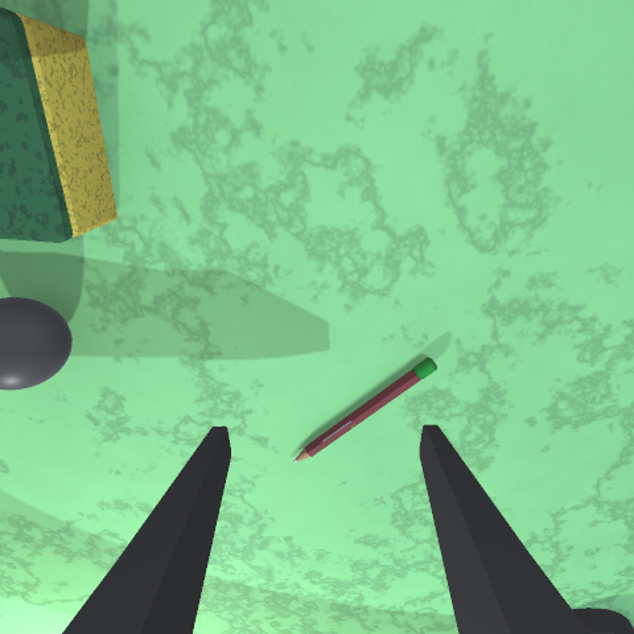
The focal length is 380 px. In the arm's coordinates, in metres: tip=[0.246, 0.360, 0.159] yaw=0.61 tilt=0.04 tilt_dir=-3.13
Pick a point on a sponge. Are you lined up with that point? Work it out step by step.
Sponge: pixel (3, 127)
Spot straight below the gripper: (329, 348)
Gap right in the image ≈ -0.103 m
Gap up in the image ≈ 0.102 m
Image right, in the arm's axes = (cos(yaw), sin(yaw)) = (cos(0.61), sin(0.61)) = (0.820, 0.573)
Image up, in the arm's axes = (-sin(yaw), cos(yaw)) = (-0.573, 0.820)
Move = gap right × image right + gap up × image up = -0.103 × (0.820, 0.573) + 0.102 × (-0.573, 0.820) = (-0.143, 0.025) m
New position = tip + move = (0.246, 0.360) + (-0.143, 0.025) = (0.103, 0.385) m
Distance to move = √((-0.143)² + 0.025²) = 0.145 m
Lined up (within 0.02 m)? 0.145 ≥ 0.02, so no
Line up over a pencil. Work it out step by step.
Pencil: pixel (369, 407)
Spot straight below the gripper: (329, 348)
Gap right in the image ≈ 0.023 m
Gap up in the image ≈ -0.034 m
Image right, in the arm's axes = (cos(yaw), sin(yaw)) = (cos(0.61), sin(0.61)) = (0.820, 0.573)
Image up, in the arm's axes = (-sin(yaw), cos(yaw)) = (-0.573, 0.820)
Move = gap right × image right + gap up × image up = 0.023 × (0.820, 0.573) + (-0.034) × (-0.573, 0.820) = (0.038, -0.015) m
New position = tip + move = (0.246, 0.360) + (0.038, -0.015) = (0.284, 0.345) m
Distance to move = √(0.038² + (-0.015)²) = 0.041 m
Lined up already (within 0.02 m)? 0.041 ≥ 0.02, so no
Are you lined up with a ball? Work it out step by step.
Ball: pixel (11, 344)
Spot straight below the gripper: (329, 348)
Gap right in the image ≈ -0.132 m
Gap up in the image ≈ 0.022 m
Image right, in the arm's axes = (cos(yaw), sin(yaw)) = (cos(0.61), sin(0.61)) = (0.820, 0.573)
Image up, in the arm's axes = (-sin(yaw), cos(yaw)) = (-0.573, 0.820)
Move = gap right × image right + gap up × image up = -0.132 × (0.820, 0.573) + 0.022 × (-0.573, 0.820) = (-0.121, -0.058) m
New position = tip + move = (0.246, 0.360) + (-0.121, -0.058) = (0.125, 0.302) m
Distance to move = √((-0.121)² + (-0.058)²) = 0.134 m
Lined up (within 0.02 m)? 0.134 ≥ 0.02, so no
